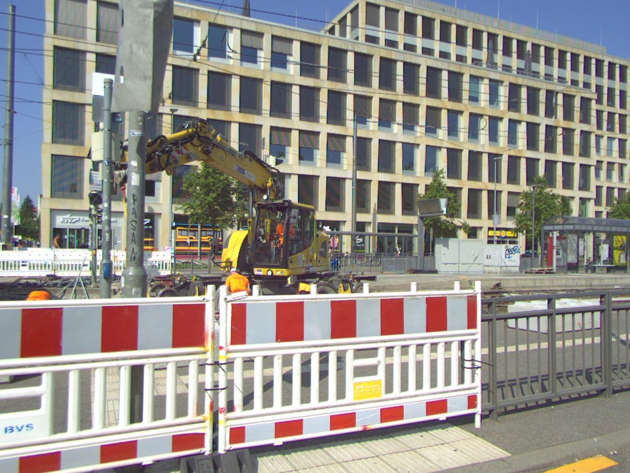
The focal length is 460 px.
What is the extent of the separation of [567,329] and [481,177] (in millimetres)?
43494

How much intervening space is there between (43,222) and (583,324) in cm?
3231

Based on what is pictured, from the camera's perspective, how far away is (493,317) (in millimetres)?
9803

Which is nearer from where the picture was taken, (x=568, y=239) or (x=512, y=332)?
(x=512, y=332)

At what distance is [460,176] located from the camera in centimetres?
4805

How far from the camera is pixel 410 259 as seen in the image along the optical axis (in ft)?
76.9

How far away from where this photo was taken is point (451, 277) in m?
17.9

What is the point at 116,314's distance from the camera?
1196 cm

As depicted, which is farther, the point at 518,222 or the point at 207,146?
the point at 518,222

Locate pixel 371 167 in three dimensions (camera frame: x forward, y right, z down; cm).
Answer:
(4307, 512, -615)

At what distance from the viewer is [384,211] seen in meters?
43.9

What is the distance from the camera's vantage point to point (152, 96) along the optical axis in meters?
2.61

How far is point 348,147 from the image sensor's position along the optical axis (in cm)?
4185

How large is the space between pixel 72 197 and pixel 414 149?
1216 inches

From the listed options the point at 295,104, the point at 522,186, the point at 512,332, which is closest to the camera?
the point at 295,104

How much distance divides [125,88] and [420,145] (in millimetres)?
45277

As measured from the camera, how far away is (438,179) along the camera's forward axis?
38.0 m

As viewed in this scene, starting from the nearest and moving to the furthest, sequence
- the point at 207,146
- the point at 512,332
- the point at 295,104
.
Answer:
1. the point at 295,104
2. the point at 512,332
3. the point at 207,146

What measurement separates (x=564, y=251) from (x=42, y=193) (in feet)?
110

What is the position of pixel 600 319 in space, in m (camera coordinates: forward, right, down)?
(8.83, 5.14, 1.45)

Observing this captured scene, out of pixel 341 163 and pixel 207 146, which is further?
pixel 341 163

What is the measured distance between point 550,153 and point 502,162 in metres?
7.41

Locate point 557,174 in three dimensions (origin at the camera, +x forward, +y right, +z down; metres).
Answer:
(54.50, 27.15, -6.74)
